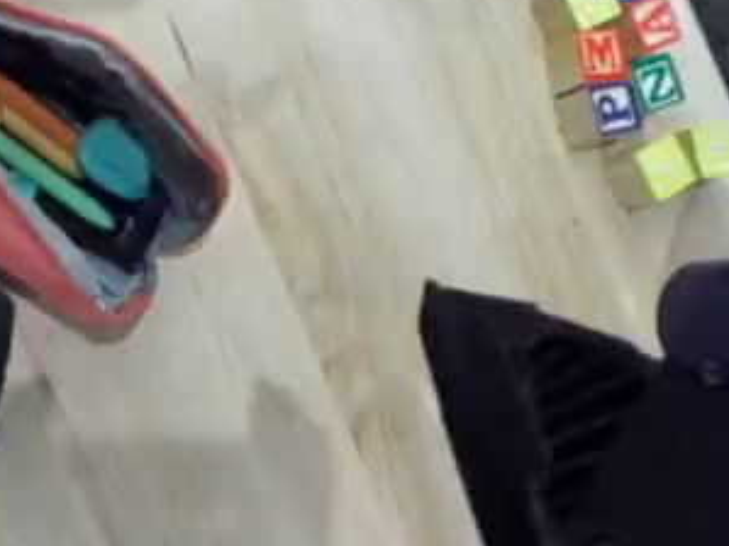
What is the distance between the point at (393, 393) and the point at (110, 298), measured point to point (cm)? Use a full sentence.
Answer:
The 3D distance between the point at (393, 393) and the point at (110, 298) comes to 17.8 cm.
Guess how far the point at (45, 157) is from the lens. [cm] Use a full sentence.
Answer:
The z-distance from the camera to the point at (45, 157) is 39.8 cm.
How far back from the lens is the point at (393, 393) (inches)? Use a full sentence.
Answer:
In this image, the depth of the point at (393, 393) is roughly 19.2 in.
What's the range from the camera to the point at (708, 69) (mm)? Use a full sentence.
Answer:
From the lens, the point at (708, 69) is about 584 mm away.
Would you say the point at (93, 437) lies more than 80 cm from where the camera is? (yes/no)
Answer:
no
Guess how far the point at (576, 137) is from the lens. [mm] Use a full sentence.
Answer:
The distance from the camera to the point at (576, 137) is 535 mm.
